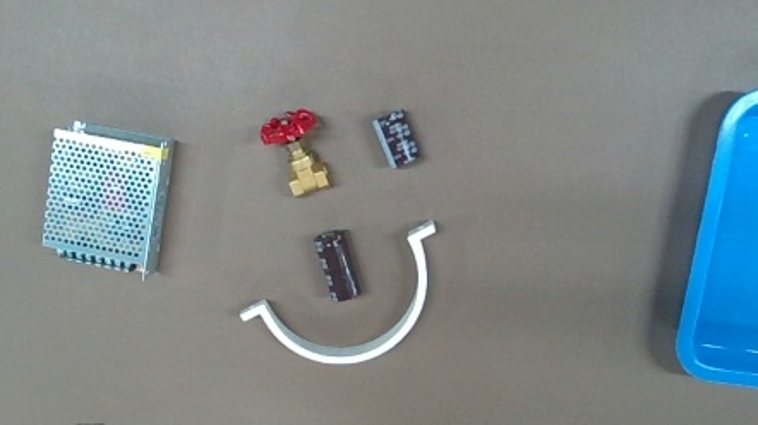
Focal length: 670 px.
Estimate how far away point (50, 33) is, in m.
0.616
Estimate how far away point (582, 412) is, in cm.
64.4
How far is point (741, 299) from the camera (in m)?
0.616
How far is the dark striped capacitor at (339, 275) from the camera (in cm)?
61.3
